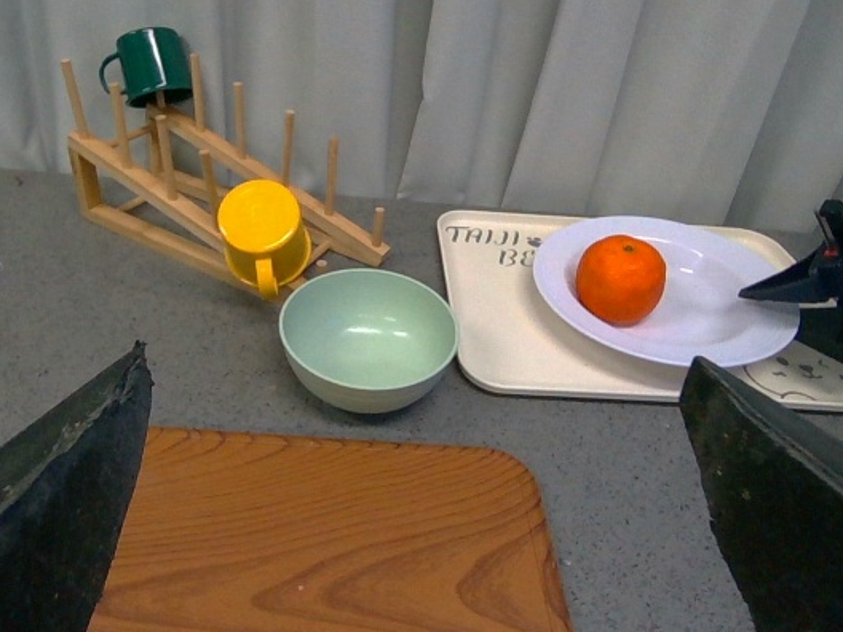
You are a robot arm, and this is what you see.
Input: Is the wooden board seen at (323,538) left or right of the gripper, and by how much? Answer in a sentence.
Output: The left/right displacement of the wooden board seen at (323,538) relative to the tool tip is 27mm left.
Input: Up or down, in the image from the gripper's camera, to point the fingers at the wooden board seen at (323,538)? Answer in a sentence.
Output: Pointing the TCP at the wooden board seen at (323,538) means moving it in the image down.
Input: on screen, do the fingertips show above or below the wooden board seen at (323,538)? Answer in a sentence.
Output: The fingertips appear above the wooden board seen at (323,538) in the image.
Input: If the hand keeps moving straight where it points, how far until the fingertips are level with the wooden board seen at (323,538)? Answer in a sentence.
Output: The forward offset of the wooden board seen at (323,538) from the gripper's fingertips along the gripper's axis is 169mm.
